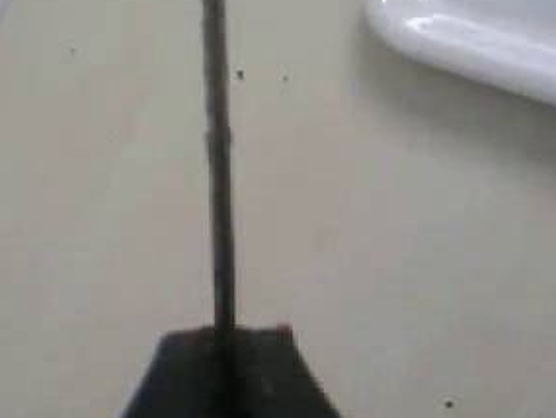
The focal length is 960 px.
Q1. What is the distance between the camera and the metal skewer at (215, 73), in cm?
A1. 32.6cm.

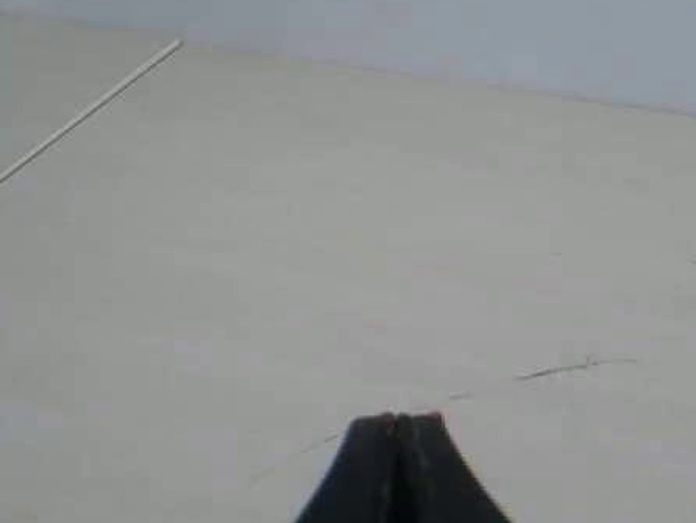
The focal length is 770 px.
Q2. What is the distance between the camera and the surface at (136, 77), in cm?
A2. 65.1cm.

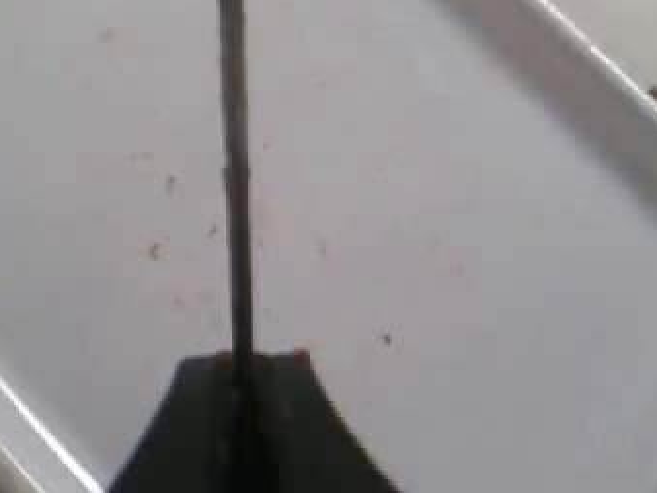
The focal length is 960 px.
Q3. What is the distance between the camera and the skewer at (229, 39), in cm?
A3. 26.0cm.

